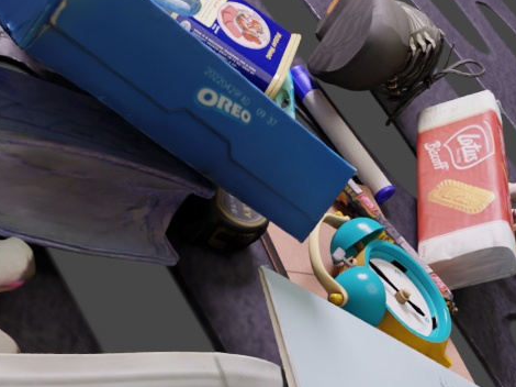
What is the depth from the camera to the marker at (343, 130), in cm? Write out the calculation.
Edge pixels: (290, 69), (388, 198)
Real size across the view ≈ 13.7 cm
Apparent size = √((388 − 290)² + (198 − 69)²) = 162 px
Focal length ≈ 1010 px
Depth = focal length × real size / apparent size = 1010 × 13.7 / 162 = 85.4 cm
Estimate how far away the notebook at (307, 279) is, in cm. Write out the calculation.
Edge pixels: (310, 231), (471, 380)
Real size across the view ≈ 15.7 cm
Apparent size = √((471 − 310)² + (380 − 231)²) = 219 px
Depth = focal length × real size / apparent size = 1010 × 15.7 / 219 = 72.4 cm
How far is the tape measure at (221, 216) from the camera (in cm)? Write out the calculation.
Edge pixels: (184, 203), (249, 245)
Real size across the view ≈ 5.0 cm
Apparent size = √((249 − 184)² + (245 − 203)²) = 77 px
Depth = focal length × real size / apparent size = 1010 × 5.0 / 77 = 65.6 cm
